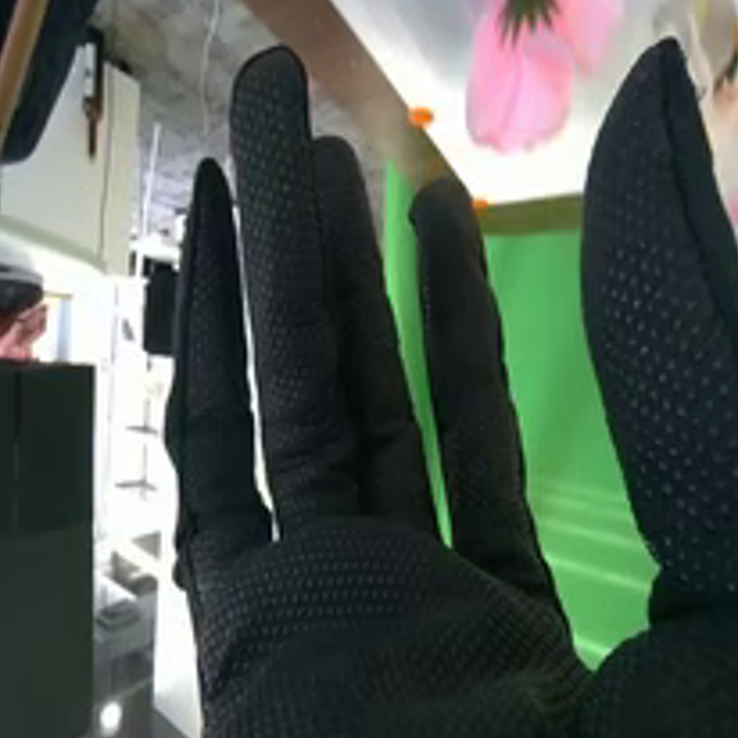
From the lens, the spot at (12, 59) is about 66 cm away.
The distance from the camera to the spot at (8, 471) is 57 cm.
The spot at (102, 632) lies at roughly 267 cm from the camera.
